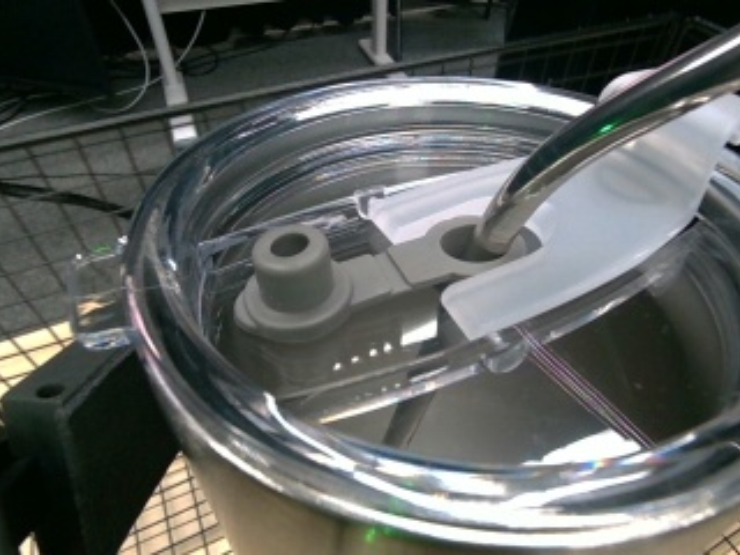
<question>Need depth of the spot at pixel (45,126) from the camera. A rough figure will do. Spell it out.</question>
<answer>One hundred sixty-one centimetres.</answer>
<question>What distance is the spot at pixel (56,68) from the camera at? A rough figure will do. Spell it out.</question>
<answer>One hundred fifty-two centimetres.</answer>
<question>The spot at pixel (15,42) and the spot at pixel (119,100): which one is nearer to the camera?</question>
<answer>The spot at pixel (15,42).</answer>
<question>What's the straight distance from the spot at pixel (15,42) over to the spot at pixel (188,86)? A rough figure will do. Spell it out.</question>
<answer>Fifty-one centimetres.</answer>
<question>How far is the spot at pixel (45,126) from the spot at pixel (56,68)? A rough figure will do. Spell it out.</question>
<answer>Twenty centimetres.</answer>
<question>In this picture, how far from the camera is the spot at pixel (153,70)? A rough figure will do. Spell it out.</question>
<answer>One hundred eighty-two centimetres.</answer>
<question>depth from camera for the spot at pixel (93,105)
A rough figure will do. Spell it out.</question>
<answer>One hundred seventy-one centimetres.</answer>
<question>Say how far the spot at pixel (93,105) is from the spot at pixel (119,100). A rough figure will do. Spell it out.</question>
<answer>Eight centimetres.</answer>
